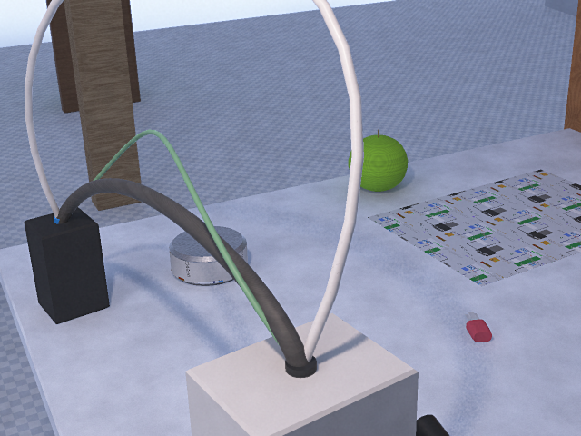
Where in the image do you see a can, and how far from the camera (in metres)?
(199, 262), 0.866 metres

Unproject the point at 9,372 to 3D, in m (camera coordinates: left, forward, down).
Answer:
(0.625, 1.833, 0.344)

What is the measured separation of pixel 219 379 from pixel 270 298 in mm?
55

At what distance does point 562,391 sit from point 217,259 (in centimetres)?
34.9

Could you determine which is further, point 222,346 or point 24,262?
point 24,262

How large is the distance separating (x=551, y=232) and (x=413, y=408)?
22.02 inches

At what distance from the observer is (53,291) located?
2.632 ft

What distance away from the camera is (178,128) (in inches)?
133.69

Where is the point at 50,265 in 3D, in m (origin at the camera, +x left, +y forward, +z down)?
(0.231, 0.792, 0.046)

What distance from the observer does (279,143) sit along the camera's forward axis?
10.479 feet

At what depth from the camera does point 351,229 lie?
18.01 inches

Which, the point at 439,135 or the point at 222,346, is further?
the point at 439,135

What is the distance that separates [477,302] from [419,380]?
150mm

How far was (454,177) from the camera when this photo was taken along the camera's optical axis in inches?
45.07

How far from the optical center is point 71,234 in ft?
2.604

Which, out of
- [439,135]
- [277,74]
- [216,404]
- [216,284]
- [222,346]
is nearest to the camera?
[216,404]

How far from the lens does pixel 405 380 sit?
1.533 feet

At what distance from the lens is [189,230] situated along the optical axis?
21.87 inches
